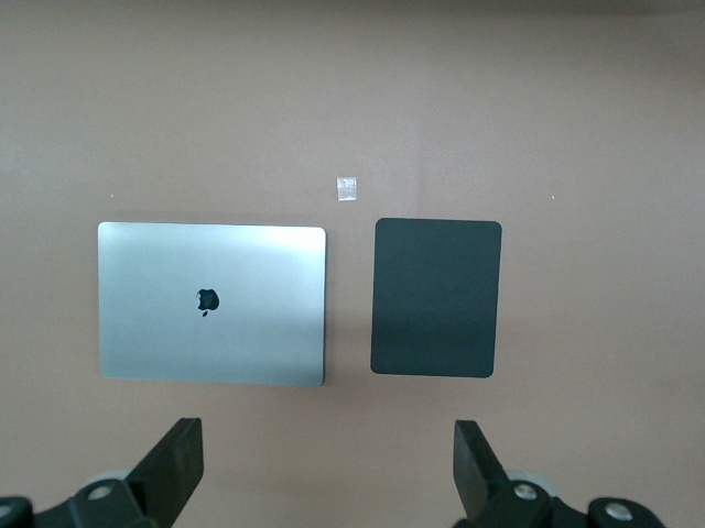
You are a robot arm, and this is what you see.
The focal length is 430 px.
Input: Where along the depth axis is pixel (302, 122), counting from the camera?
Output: About 55.2 cm.
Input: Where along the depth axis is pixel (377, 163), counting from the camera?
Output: About 55.2 cm.
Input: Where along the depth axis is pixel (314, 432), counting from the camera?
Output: About 58.0 cm.
